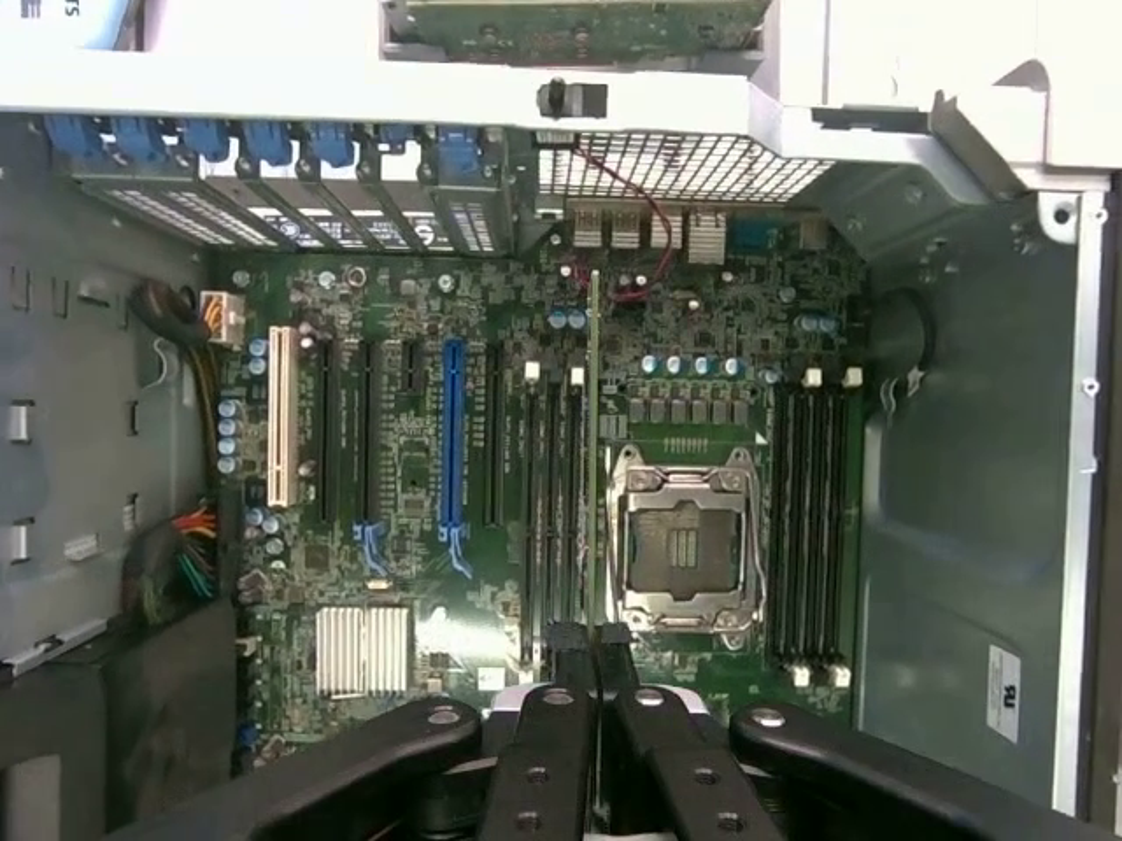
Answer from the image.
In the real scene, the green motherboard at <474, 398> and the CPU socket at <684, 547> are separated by 5.1in, point to point.
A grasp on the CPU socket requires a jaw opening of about 2.9in.
